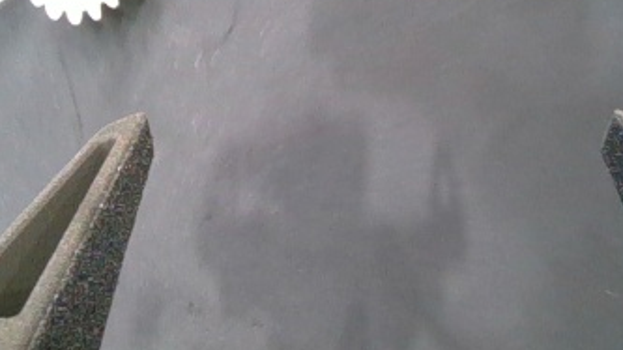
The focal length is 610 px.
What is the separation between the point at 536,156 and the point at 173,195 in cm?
18.0

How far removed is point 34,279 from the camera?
9.2cm

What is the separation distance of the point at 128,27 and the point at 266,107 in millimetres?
77

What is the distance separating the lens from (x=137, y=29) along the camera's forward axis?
0.29 metres

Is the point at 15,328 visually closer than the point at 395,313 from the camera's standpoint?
Yes

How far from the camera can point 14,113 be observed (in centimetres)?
29.8

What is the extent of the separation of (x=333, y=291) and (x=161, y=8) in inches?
6.39

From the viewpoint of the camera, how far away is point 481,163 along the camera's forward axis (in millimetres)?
299

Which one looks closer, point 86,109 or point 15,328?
point 15,328

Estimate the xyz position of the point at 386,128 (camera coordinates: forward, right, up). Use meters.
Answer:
(0.298, 0.037, 0.023)

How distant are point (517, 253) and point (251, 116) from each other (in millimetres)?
149

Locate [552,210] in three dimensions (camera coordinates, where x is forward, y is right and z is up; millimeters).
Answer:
(301, 120, -18)

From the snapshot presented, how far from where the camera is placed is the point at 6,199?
11.90 inches

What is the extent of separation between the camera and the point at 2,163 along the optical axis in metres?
0.30

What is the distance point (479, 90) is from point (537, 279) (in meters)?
0.10

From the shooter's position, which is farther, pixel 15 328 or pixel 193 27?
pixel 193 27

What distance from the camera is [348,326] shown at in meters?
0.31

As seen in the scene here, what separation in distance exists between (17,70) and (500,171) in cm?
24.2

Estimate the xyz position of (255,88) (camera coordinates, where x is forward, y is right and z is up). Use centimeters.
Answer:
(29.6, -2.7, 4.2)

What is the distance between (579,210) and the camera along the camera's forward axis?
30.1 centimetres

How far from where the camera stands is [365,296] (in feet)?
1.00
